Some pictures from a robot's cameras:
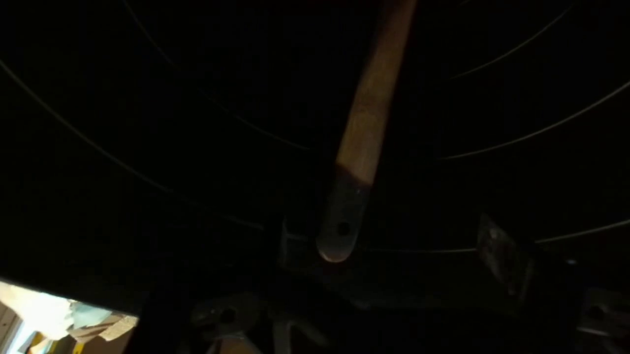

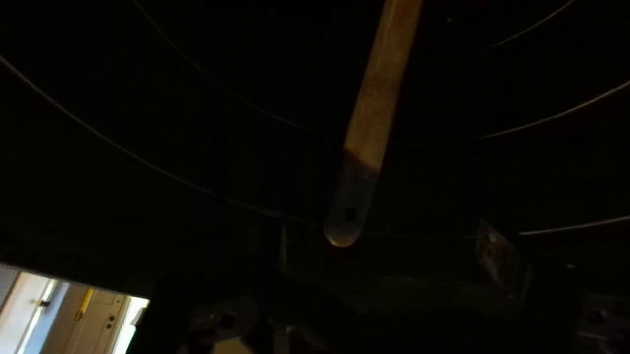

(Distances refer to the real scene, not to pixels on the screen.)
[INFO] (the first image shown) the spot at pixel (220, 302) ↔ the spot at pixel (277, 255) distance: 2.5 cm
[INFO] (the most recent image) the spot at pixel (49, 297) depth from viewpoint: 294.2 cm
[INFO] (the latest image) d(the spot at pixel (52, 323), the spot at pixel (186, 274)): 354.9 cm
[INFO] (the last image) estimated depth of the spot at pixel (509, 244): 13.6 cm
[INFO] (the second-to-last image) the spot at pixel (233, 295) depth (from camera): 11.1 cm
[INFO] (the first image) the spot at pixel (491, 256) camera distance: 14.9 cm
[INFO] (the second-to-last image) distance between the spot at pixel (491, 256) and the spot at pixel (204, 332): 11.5 cm
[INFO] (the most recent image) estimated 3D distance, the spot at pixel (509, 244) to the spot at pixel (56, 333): 362.8 cm
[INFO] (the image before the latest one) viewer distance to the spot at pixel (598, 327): 11.4 cm
